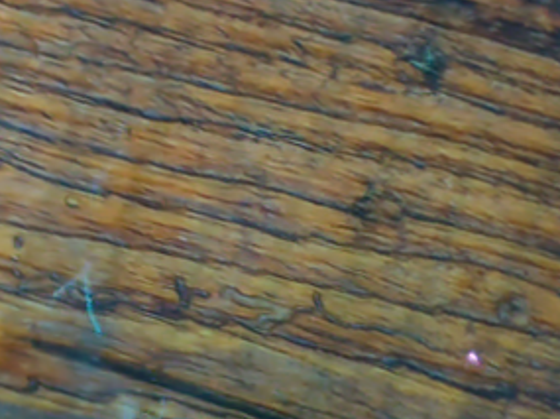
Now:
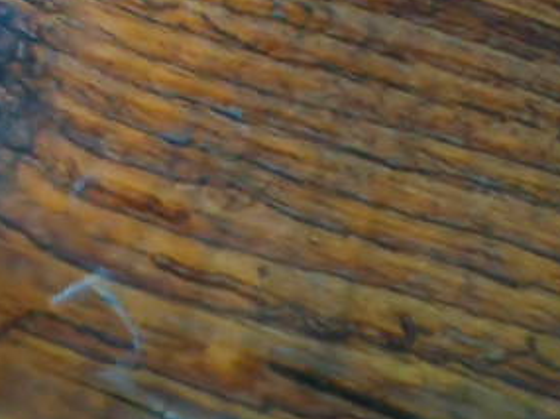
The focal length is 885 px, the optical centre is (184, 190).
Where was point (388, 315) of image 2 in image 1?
[159, 280]
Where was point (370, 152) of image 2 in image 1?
[126, 103]
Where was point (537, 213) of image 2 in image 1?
[314, 159]
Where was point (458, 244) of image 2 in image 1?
[230, 198]
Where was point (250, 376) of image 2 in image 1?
[12, 356]
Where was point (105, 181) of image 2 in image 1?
out of view
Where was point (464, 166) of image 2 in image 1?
[231, 112]
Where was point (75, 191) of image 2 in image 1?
out of view
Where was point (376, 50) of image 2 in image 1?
out of view
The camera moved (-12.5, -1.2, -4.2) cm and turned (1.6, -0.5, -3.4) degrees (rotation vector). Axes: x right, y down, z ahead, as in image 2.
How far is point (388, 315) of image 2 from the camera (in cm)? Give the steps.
In image 1: (159, 280)
Lens distortion: small
Corrected for the turn = (159, 280) rotated by (-1.6, 0.5, 3.4) degrees = (161, 304)
Disparity in x = 161 - 388 = -227 px
Pixels from centre = 161 - 184 = -23 px
Depth = (focal length * move right - pixels from centre * move ahead) / disparity = (885 * (-12.5) - (-23) * (-4.2)) / (-227) = (-11062.5 - 96.6) / (-227) = -11159.1 / (-227) = 49.2 cm
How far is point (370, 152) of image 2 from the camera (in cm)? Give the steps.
In image 1: (126, 103)
Lens distortion: small
Corrected for the turn = (126, 103) rotated by (-1.6, 0.5, 3.4) degrees = (138, 125)
Disparity in x = 138 - 370 = -232 px
Pixels from centre = 138 - 184 = -46 px
Depth = (focal length * move right - pixels from centre * move ahead) / disparity = (885 * (-12.5) - (-46) * (-4.2)) / (-232) = (-11062.5 - 193.2) / (-232) = -11255.7 / (-232) = 48.5 cm
